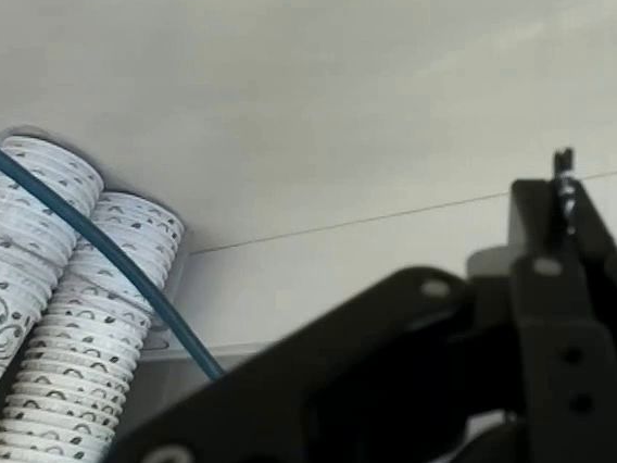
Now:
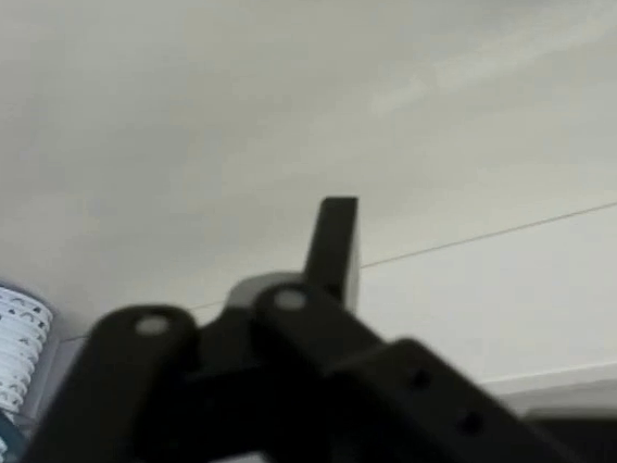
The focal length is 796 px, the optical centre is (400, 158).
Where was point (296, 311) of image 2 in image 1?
on the gripper
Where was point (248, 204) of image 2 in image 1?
[378, 131]
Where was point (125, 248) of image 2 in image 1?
[257, 167]
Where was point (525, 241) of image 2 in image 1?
out of view
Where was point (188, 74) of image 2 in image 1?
[338, 0]
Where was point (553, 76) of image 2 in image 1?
out of view
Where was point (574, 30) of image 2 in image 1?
out of view
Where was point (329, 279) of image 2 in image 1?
on the gripper
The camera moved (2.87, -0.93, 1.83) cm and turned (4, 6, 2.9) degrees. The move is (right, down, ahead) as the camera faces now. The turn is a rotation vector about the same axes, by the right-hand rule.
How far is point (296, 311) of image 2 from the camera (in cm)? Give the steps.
In image 1: it moves with the camera, so can't triangulate
Depth by eye ≈ 11.6 cm
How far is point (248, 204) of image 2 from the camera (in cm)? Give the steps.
In image 1: (378, 131)
Lens distortion: small
With the camera's turn undone = (378, 131) rotated by (-4, -6, -2.9) degrees = (294, 190)
Shift in x = 294 - 248 = 46 px
Pixels from centre = 294 - 400 = -106 px
Depth = (focal length × move right - pixels from centre × move ahead) / shift = (796 × 2.87 - (-106) × 1.83) / 46 = (2284.52 - (-193.98)) / 46 = 2478.5 / 46 = 53.9 cm
